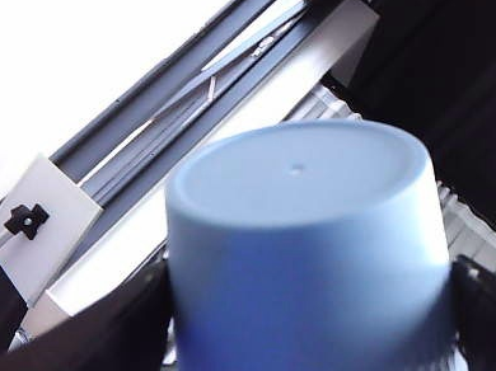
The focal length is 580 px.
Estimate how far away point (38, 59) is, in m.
1.255
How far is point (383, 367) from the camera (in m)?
0.104
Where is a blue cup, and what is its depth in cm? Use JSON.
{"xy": [309, 263], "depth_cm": 9.9}
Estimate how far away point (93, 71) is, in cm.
145.4
